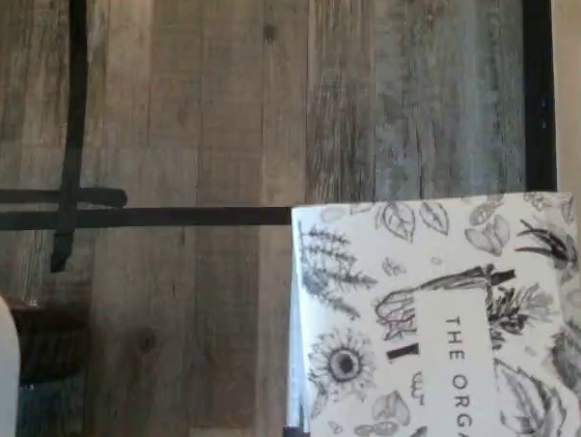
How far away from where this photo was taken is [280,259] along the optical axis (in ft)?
1.93

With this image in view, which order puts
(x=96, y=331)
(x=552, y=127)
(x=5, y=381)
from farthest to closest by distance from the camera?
(x=96, y=331), (x=552, y=127), (x=5, y=381)

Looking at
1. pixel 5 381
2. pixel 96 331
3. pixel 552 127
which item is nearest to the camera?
pixel 5 381

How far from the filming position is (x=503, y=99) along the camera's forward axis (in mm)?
614

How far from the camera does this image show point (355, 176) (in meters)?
0.60

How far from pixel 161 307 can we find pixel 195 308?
0.110ft

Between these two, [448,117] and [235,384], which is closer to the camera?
[235,384]

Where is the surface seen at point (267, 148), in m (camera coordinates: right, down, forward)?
(-0.024, -0.073, 0.607)

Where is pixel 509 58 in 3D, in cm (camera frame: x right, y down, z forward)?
(23.1, -16.8, 62.0)

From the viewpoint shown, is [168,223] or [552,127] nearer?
[552,127]

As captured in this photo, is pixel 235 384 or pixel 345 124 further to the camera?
pixel 345 124

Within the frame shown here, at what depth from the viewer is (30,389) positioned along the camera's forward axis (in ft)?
1.87

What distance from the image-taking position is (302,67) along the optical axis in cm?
62.0

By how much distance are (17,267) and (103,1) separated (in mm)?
294

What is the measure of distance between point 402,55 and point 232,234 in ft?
0.86

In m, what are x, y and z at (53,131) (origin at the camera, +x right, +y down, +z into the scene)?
(-0.246, -0.090, 0.611)

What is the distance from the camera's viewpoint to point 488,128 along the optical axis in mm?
610

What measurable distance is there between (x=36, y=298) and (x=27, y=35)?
27.9cm

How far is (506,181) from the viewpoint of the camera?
0.60 m

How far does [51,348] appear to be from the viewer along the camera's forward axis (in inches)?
17.45

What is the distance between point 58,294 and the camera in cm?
58.4

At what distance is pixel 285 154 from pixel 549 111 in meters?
0.26

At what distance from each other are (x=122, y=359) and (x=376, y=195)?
0.993 feet
